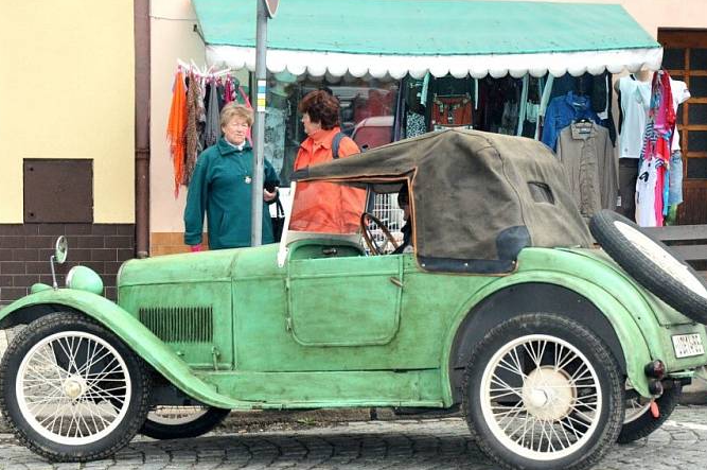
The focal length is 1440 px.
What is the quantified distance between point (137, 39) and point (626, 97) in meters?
4.76

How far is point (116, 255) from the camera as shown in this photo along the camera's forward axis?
14046mm

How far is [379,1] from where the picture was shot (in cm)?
1409

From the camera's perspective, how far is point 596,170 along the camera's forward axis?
1388cm

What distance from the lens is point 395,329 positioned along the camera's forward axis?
6.82 meters

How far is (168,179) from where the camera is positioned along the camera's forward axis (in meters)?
14.0

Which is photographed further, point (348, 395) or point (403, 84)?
point (403, 84)

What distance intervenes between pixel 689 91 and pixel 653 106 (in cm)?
132

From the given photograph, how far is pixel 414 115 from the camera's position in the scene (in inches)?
558

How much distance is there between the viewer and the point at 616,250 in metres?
6.73

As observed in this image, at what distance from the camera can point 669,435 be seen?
7.78 metres

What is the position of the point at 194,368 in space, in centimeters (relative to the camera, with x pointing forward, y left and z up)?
(719, 80, -67)

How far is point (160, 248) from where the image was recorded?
551 inches

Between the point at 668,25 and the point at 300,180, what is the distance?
8.45 meters

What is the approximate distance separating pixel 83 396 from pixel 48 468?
0.39 m

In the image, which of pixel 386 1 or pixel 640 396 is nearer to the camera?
pixel 640 396

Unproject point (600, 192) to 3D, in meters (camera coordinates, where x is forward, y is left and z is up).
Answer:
(14.01, -2.40, 0.41)

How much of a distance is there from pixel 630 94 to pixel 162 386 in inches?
307

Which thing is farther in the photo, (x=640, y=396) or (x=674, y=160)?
(x=674, y=160)

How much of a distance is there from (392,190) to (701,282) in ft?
5.41

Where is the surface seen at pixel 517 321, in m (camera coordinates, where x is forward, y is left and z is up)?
(6.54, -0.75, -0.40)
